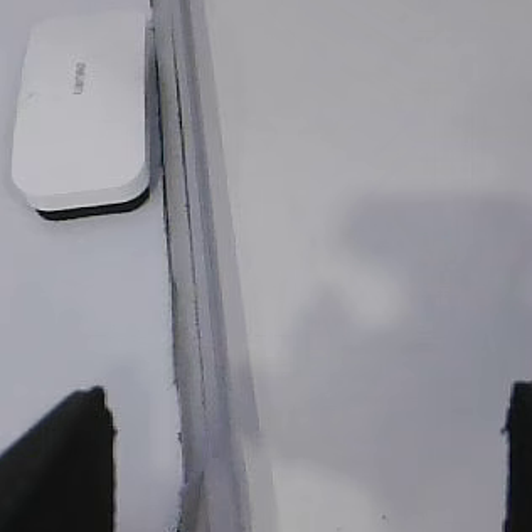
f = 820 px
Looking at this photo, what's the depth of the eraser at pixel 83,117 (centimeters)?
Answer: 39.4 cm.
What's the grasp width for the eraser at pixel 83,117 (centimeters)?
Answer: 6.0 cm.
